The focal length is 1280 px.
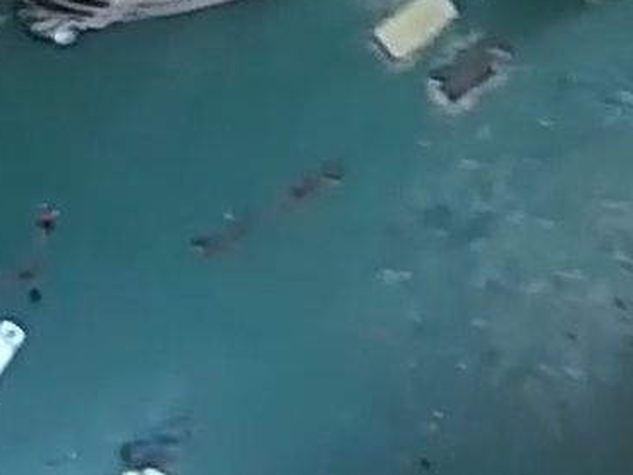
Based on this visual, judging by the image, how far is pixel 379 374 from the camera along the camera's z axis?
18.82 inches

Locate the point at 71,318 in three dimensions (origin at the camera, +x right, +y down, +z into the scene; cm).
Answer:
(-9.3, 3.1, 48.0)

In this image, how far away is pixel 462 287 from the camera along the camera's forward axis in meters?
0.484

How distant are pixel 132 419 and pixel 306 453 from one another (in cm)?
6.6

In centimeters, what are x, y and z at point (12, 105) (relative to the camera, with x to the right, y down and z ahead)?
(-11.6, -5.1, 48.4)

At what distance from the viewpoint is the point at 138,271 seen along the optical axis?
483mm

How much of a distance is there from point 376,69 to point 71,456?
0.611 ft

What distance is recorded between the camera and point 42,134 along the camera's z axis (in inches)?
18.98

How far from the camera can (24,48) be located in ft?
1.592

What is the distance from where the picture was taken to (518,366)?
0.481 metres

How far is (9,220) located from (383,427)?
0.161 metres

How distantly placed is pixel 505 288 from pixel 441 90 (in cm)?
7.9

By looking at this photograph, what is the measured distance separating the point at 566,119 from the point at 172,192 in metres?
0.150

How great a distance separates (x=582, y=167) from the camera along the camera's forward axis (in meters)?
0.491

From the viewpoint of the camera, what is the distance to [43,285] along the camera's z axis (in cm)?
48.0

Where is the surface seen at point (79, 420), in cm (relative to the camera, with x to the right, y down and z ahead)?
(-8.9, 6.9, 47.6)

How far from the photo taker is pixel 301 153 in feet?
1.606
